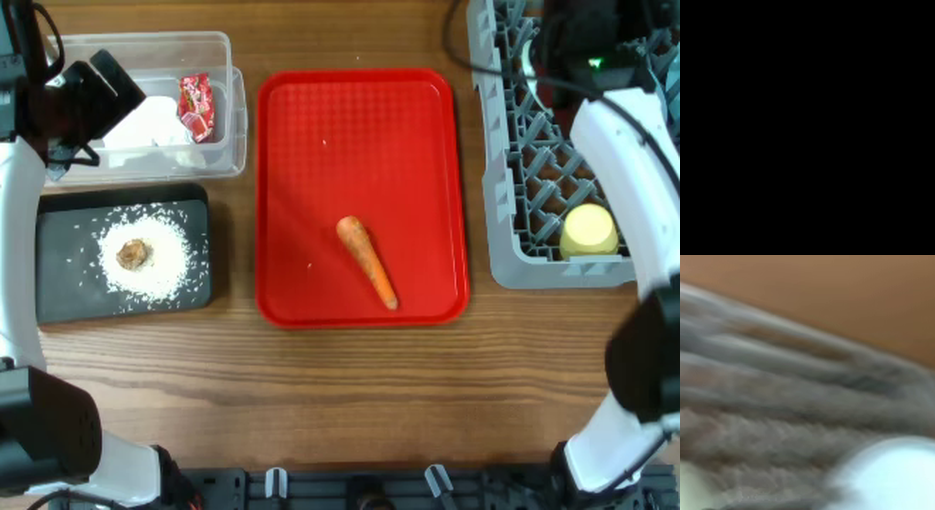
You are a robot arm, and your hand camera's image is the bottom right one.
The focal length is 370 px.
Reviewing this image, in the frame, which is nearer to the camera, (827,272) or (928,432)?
(827,272)

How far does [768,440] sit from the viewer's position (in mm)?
391

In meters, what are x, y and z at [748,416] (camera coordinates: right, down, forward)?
(-0.055, 0.034, 0.386)

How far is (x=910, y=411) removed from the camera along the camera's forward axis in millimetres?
521

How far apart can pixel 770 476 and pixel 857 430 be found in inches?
5.15

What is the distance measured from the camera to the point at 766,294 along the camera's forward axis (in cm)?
34.7

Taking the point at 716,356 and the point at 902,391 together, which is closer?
the point at 716,356

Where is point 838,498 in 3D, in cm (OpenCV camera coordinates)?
(3.3, 11.7, 37.1)

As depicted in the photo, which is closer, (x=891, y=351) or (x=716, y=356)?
(x=716, y=356)

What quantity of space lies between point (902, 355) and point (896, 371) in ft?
0.077

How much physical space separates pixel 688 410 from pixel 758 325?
9.9 cm

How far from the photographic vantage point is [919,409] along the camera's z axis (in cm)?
52.8

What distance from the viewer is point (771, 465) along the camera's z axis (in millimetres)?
384

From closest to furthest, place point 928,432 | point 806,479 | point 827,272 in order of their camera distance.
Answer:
point 827,272 → point 806,479 → point 928,432

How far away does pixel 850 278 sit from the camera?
340 millimetres

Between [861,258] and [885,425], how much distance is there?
0.240m

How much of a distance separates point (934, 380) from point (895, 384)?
63 mm

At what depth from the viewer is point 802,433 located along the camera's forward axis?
41.7 centimetres

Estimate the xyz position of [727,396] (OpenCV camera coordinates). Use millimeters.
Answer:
(-73, 14, 377)

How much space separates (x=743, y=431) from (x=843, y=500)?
0.390ft

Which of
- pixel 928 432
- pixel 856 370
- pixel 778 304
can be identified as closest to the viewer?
pixel 778 304

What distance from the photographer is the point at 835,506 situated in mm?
368

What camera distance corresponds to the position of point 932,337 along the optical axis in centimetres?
44.3
